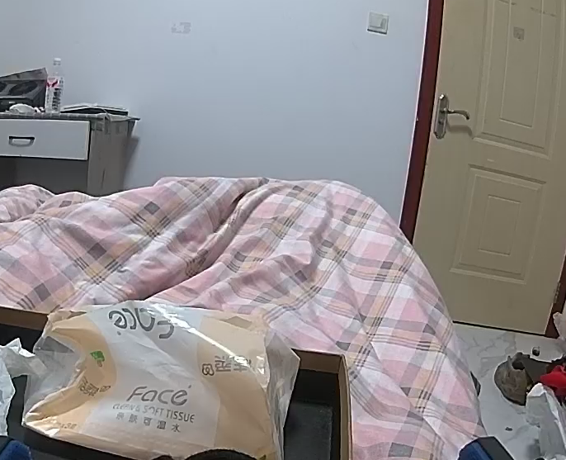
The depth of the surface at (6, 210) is 2.0 ft.
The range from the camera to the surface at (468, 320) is 7.4 ft.
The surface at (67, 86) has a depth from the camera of 7.0 ft.
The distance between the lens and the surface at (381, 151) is 7.1 ft.
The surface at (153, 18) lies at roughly 6.8 ft from the camera.
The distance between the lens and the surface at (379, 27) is 6.7 ft.
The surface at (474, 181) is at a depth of 7.0 ft.
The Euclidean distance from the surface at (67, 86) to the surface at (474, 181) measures 6.1 ft.
